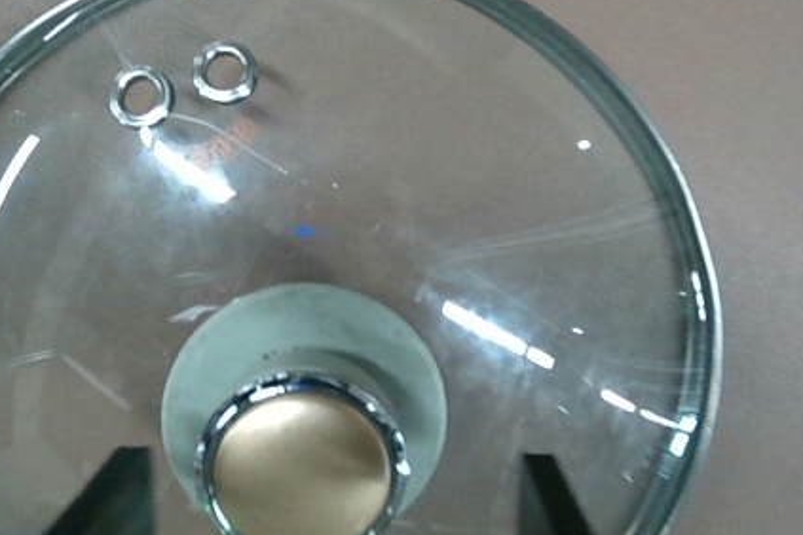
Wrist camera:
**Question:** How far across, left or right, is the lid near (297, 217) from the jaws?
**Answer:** Estimate: 0.014 meters left.

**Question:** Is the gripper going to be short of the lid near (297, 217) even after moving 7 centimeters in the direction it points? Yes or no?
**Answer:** No.

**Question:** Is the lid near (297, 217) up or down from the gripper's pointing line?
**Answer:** Move up.

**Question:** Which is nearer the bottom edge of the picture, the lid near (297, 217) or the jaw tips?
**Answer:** The jaw tips are closer to the bottom edge than the lid near (297, 217).

